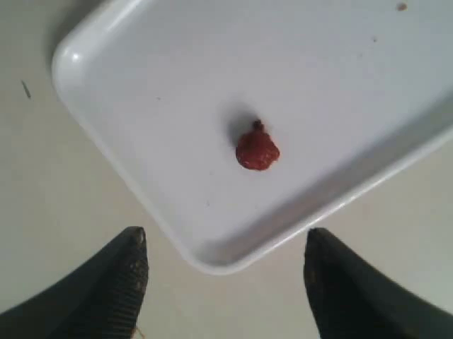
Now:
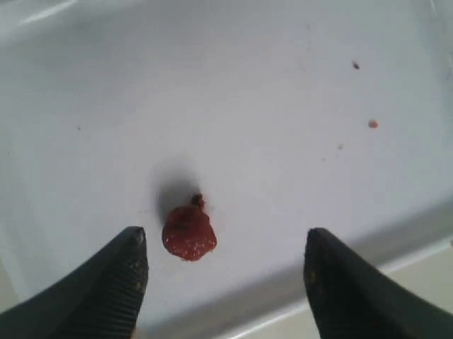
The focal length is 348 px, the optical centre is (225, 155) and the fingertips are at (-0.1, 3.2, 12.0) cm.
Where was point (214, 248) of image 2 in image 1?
[279, 157]
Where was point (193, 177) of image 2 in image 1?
[252, 108]
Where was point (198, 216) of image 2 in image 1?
[261, 136]
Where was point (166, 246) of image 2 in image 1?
[240, 163]
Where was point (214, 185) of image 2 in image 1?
[269, 110]
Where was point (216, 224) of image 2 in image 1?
[276, 138]
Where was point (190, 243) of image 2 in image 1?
[258, 157]
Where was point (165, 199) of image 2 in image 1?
[232, 129]
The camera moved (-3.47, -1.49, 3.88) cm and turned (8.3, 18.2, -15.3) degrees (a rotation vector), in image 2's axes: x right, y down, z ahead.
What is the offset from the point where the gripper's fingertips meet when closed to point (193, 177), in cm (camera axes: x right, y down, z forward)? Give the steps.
Match in image 1: (252, 108)
Lens distortion: small
Corrected for the turn = (252, 108) rotated by (-8.3, -18.2, 15.3) degrees = (146, 152)
Disparity in x = 146 − 193 = -47 px
Pixels from centre = 146 − 225 = -79 px
Depth = (focal length × move right − pixels from centre × move ahead) ÷ disparity = (348 × (-3.47) − (-79) × 3.88) ÷ (-47) = (-1207.56 − (-306.52)) ÷ (-47) = -901.04 ÷ (-47) = 19.2 cm
Right of the camera = (x − centre x) × depth ÷ focal length = (193 − 225) × 19.2 ÷ 348 = -1.8 cm
Down from the camera = (y − centre y) × depth ÷ focal length = (177 − 155) × 19.2 ÷ 348 = 1.2 cm
From the fingertips = (right, down, depth) − fingertips = (-1.8, 1.2, 19.2) − (-0.1, 3.2, 12.0) = (-1.7, -2.0, 7.2) cm
Would the fingertips close on that exact spot? no
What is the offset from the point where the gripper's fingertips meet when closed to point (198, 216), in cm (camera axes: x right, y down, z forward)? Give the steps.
Match in image 1: (261, 136)
Lens distortion: small
Corrected for the turn = (261, 136) rotated by (-8.3, -18.2, 15.3) degrees = (147, 182)
Disparity in x = 147 − 198 = -51 px
Pixels from centre = 147 − 225 = -78 px
Depth = (focal length × move right − pixels from centre × move ahead) ÷ disparity = (348 × (-3.47) − (-78) × 3.88) ÷ (-51) = (-1207.56 − (-302.64)) ÷ (-51) = -904.92 ÷ (-51) = 17.7 cm
Right of the camera = (x − centre x) × depth ÷ focal length = (198 − 225) × 17.7 ÷ 348 = -1.4 cm
Down from the camera = (y − centre y) × depth ÷ focal length = (216 − 155) × 17.7 ÷ 348 = 3.1 cm
From the fingertips = (right, down, depth) − fingertips = (-1.4, 3.1, 17.7) − (-0.1, 3.2, 12.0) = (-1.3, -0.1, 5.7) cm
Would the fingertips close on that exact spot? no
